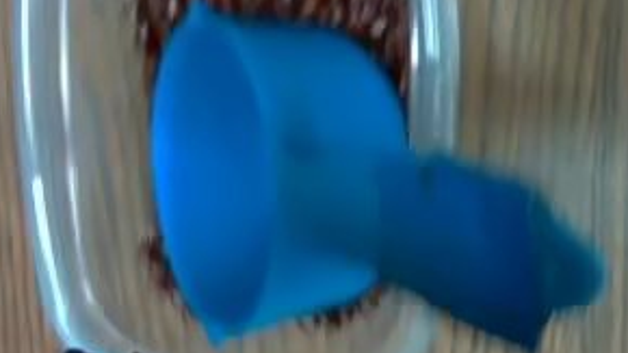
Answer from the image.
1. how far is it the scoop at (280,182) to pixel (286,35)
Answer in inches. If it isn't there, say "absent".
approx. 2.0 inches
